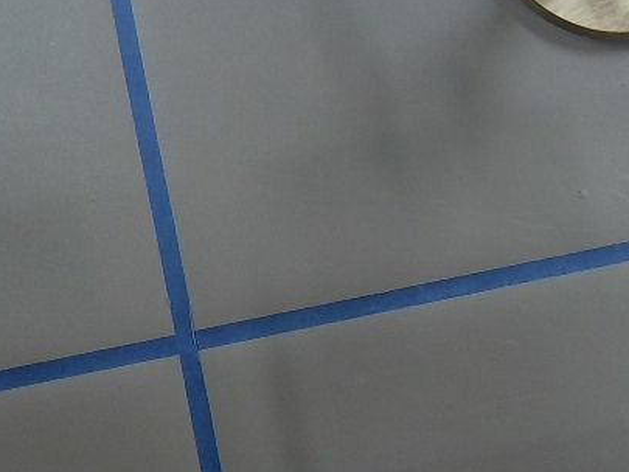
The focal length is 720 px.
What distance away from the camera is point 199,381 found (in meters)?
0.361

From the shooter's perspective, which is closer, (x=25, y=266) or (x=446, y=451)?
(x=446, y=451)

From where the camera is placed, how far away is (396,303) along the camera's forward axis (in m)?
0.355

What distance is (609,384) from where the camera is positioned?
34.4 cm

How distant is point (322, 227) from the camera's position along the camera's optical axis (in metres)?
0.360

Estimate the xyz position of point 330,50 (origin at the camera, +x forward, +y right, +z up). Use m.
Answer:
(0.365, 0.008, 0.093)

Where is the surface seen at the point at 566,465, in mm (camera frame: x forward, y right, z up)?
(344, 123, -113)

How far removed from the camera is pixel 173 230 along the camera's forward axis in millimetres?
367

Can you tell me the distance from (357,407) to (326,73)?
0.548 ft

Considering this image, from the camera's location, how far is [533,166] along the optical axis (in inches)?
13.90

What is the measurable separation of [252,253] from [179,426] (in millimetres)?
91

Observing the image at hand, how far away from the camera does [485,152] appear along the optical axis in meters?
0.356

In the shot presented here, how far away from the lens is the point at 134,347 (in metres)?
0.365

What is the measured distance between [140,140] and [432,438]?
0.207 m

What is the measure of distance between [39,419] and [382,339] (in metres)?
0.172

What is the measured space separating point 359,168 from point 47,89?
0.529ft

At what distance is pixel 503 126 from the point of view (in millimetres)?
355

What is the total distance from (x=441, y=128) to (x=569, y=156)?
0.065 m

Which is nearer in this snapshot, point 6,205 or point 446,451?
point 446,451

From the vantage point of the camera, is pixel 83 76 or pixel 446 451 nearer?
pixel 446 451

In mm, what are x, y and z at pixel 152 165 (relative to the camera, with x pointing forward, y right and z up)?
(369, -80, 35)
